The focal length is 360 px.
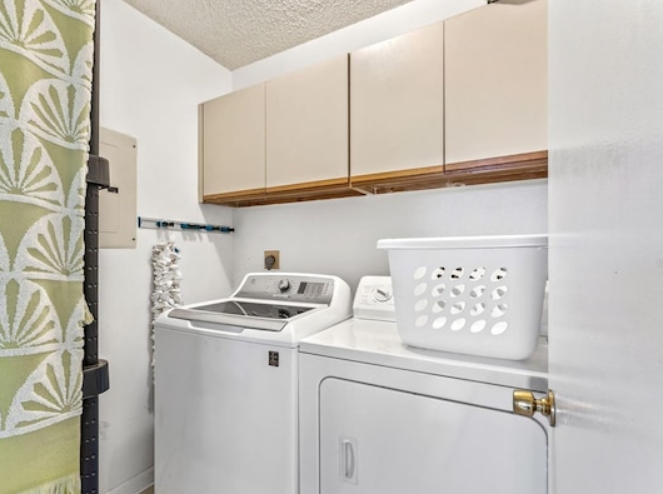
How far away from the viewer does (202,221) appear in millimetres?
2212

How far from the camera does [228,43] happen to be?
85.6 inches

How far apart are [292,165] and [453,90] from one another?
0.81 metres

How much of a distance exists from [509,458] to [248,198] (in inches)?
67.1

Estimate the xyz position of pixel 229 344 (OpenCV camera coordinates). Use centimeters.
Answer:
(-38, 37, 131)

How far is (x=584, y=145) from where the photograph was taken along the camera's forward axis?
381 mm

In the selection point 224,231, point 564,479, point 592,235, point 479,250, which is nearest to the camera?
point 592,235

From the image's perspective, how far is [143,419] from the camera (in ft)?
5.98

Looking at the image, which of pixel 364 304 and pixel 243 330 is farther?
pixel 364 304

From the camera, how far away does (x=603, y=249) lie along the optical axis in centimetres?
30

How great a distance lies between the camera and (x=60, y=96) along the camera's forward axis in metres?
0.66

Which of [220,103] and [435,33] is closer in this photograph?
[435,33]

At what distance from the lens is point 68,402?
63cm

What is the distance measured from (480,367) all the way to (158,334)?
4.14ft

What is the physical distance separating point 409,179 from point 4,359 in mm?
1520

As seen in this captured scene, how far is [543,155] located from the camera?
1.42 metres

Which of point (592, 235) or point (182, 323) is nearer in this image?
point (592, 235)

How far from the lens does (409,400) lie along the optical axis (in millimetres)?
1060

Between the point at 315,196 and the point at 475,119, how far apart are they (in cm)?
93

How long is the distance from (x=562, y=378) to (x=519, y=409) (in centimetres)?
16

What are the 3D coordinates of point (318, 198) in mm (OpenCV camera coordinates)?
(-86, -285, 2160)

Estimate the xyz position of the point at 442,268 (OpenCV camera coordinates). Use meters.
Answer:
(0.33, 0.07, 1.14)

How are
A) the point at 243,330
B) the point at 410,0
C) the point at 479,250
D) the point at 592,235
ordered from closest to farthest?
the point at 592,235 < the point at 479,250 < the point at 243,330 < the point at 410,0
